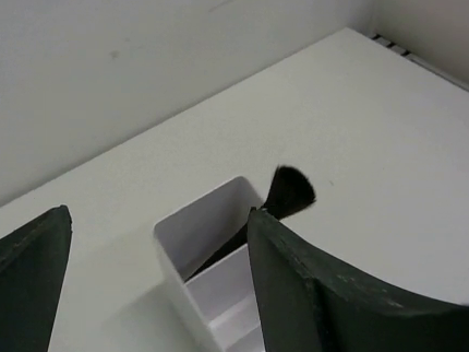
<question>Please report the left/right offset of the white box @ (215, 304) from the gripper.
(1) right by 0.041 meters (2) left by 0.041 meters</question>
<answer>1</answer>
<question>Please report the left/right offset of the slim black brush from the gripper.
(1) right by 0.094 meters (2) left by 0.094 meters</question>
<answer>1</answer>
<question>Along the approach vector, what's the offset from the TCP to the slim black brush?
(1) 0.109 meters (2) 0.050 meters</question>
<answer>1</answer>
<question>Tell me how much farther the gripper must advance to line up with the white box.
(1) 0.066 meters (2) 0.135 meters</question>
<answer>1</answer>
